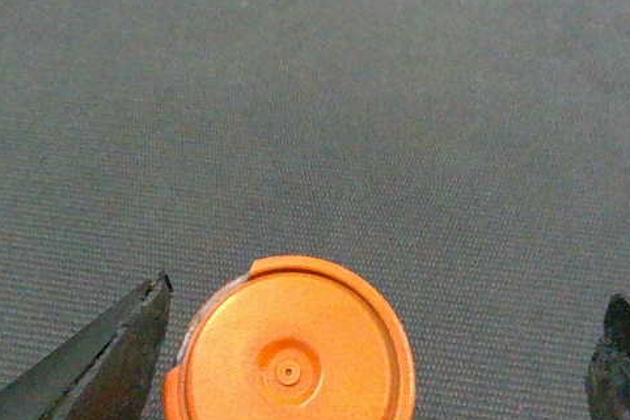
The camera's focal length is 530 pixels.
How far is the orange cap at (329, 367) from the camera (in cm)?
9.6
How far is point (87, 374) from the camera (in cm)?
7.2
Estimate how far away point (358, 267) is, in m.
0.19
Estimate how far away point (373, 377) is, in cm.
9.3
